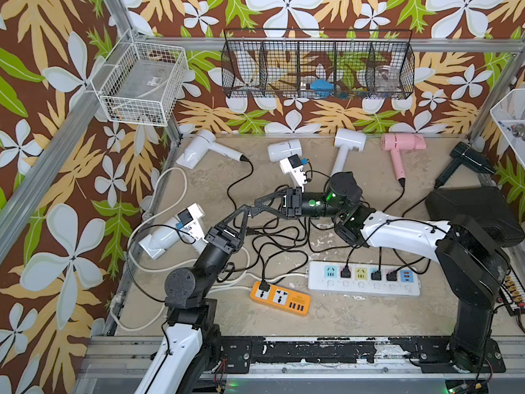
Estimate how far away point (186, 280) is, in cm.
56.3
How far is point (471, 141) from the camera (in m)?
1.266
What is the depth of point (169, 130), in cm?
121.3
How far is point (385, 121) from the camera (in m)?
1.221
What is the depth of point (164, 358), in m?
0.529
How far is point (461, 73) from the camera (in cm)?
105.9
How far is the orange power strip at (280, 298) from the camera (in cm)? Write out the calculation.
Physical span ~ 16.6 cm
Endpoints: (250, 289), (311, 307)
Apparent span = sqrt((311 - 250)**2 + (307 - 289)**2) = 64 px
Focal length ~ 310 px
Depth = focal length * physical span / apparent span = 310 * 16.6 / 64 = 80.4 cm
